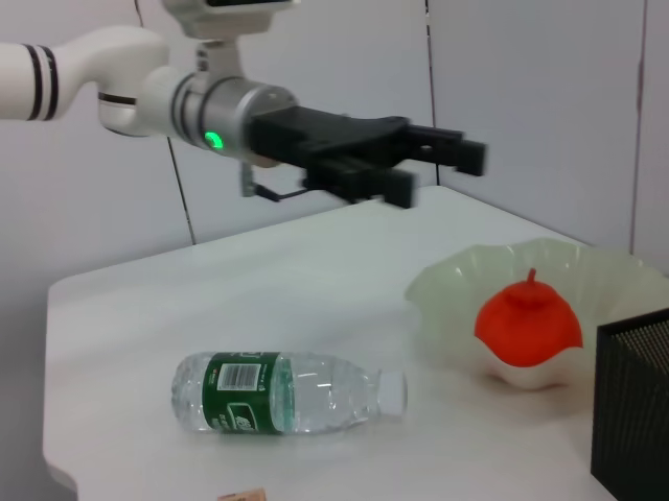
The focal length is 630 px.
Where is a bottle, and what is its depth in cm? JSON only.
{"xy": [275, 394], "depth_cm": 46.7}
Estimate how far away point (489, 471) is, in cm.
43.0
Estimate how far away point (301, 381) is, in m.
0.474
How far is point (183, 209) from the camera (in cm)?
90.0
